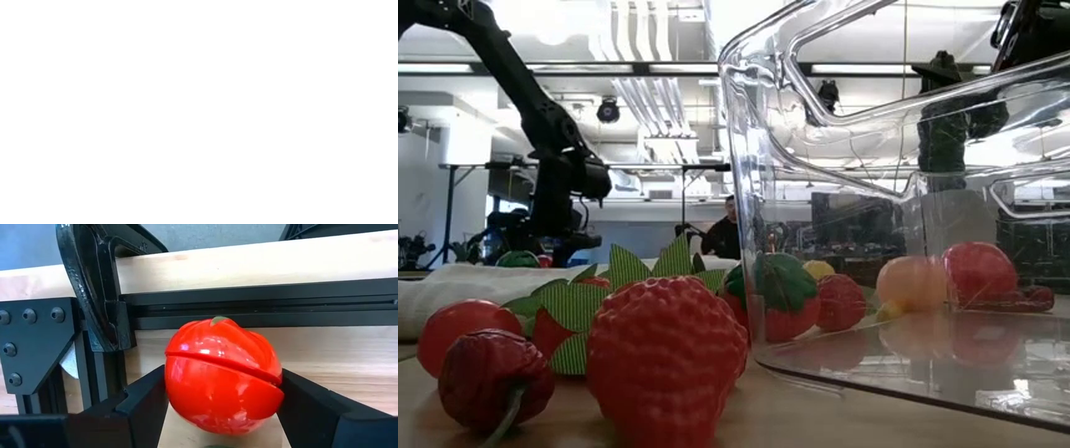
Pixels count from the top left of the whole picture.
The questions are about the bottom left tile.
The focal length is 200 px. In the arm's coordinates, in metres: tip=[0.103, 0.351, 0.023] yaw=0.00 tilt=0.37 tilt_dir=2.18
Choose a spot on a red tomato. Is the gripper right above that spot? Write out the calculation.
Red tomato: at (222, 375)
Spot straight below the gripper: (219, 373)
Error right in the image ≈ 0.006 m
Error up in the image ≈ 0.007 m
Image right, in the arm's axes = (cos(yaw), sin(yaw)) = (cos(0.00), sin(0.00)) = (1.000, 0.000)
Image up, in the arm's axes = (-sin(yaw), cos(yaw)) = (0.000, 1.000)
Move = error right · image right + error up · image up = 0.006 · (1.000, 0.000) + 0.007 · (0.000, 1.000) = (0.006, 0.007) m
Goal = tip + move = (0.103, 0.351) + (0.006, 0.007) = (0.109, 0.358) m
Distance to move = √(0.006² + 0.007²) = 0.009 m
Lined up (within 0.02 m)? 0.009 < 0.02, so yes
